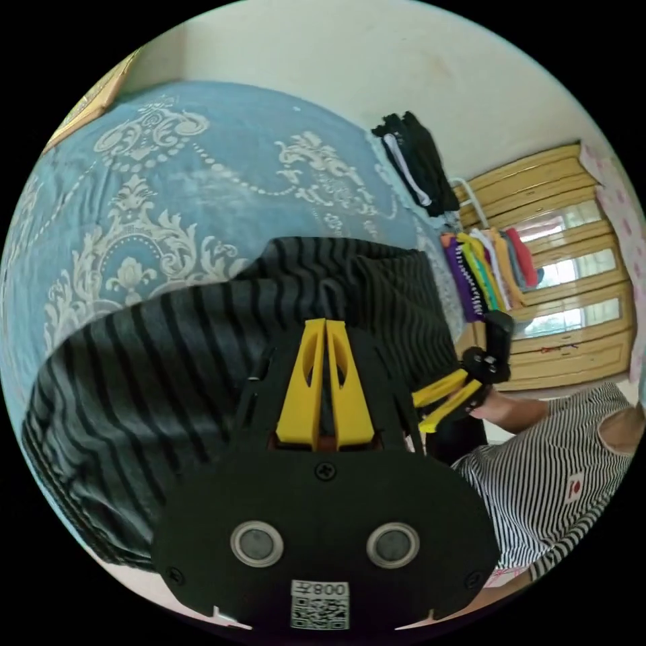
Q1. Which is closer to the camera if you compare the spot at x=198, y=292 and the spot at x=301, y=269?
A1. The spot at x=198, y=292

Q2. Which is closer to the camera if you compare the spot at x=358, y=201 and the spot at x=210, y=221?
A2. The spot at x=210, y=221

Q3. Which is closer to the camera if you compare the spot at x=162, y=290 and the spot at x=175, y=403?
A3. The spot at x=175, y=403

